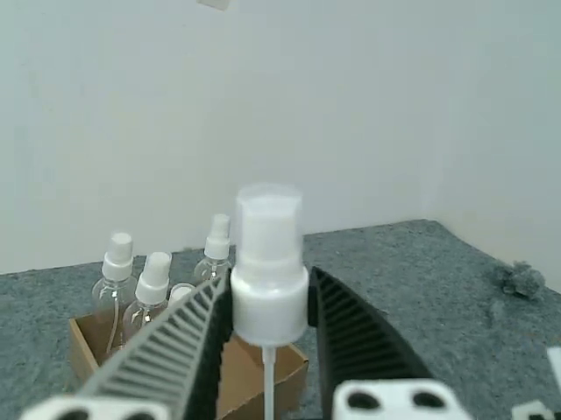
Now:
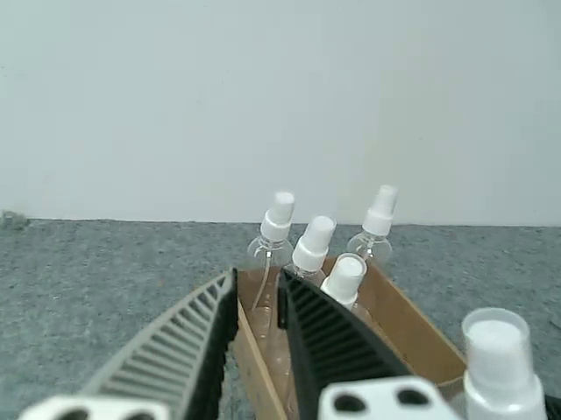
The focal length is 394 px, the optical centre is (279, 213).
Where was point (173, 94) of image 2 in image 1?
out of view
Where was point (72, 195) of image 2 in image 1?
out of view
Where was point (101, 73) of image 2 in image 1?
out of view
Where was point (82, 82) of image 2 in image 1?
out of view
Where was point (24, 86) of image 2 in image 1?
out of view
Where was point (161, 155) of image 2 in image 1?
out of view
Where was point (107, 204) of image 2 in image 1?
out of view
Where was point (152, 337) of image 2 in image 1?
on the gripper
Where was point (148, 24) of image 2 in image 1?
out of view
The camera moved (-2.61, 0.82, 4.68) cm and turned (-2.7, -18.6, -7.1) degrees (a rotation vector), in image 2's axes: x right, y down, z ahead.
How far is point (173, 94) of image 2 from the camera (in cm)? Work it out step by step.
Match in image 1: out of view, so can't triangulate
Depth ≈ 52.3 cm
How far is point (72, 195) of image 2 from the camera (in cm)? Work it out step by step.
Match in image 1: out of view, so can't triangulate
Depth ≈ 58.6 cm
